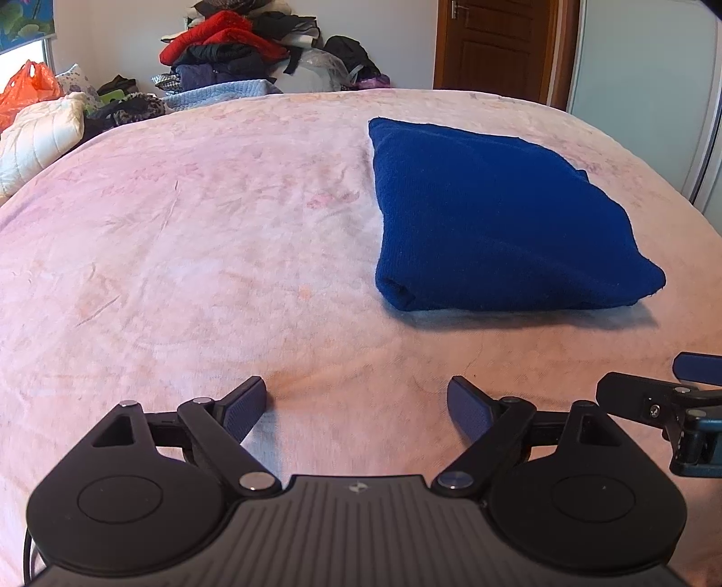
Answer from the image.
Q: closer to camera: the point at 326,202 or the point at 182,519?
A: The point at 182,519
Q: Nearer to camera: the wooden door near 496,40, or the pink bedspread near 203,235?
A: The pink bedspread
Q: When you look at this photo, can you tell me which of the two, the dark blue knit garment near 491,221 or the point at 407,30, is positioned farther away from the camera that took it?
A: The point at 407,30
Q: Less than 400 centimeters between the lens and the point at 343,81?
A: Yes
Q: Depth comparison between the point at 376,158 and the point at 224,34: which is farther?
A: The point at 224,34
